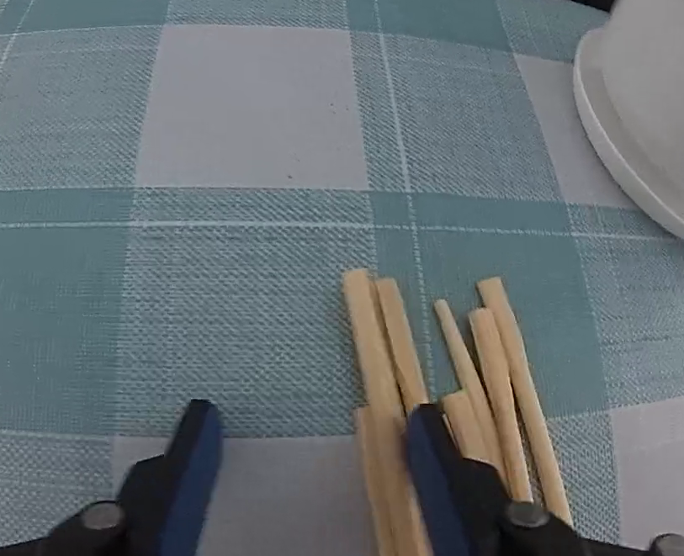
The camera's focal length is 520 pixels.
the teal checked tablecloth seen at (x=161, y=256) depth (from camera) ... 5 inches
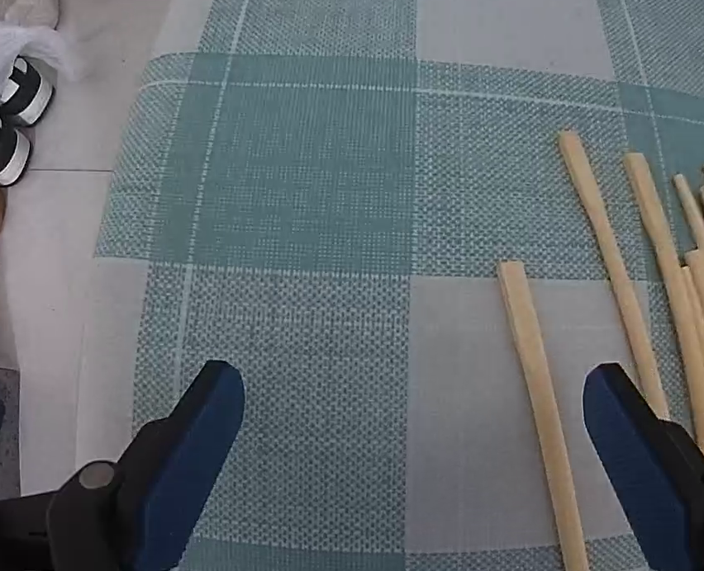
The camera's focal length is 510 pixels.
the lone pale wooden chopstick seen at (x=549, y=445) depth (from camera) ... 5 inches
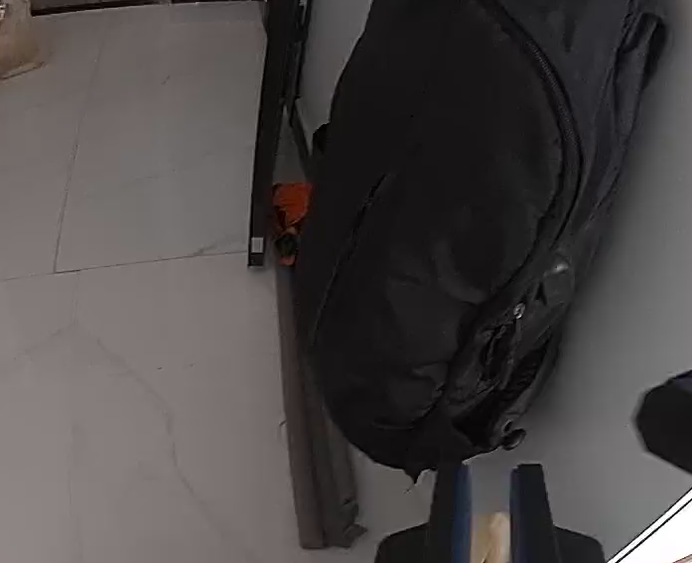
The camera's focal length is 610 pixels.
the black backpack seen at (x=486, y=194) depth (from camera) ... 12 inches
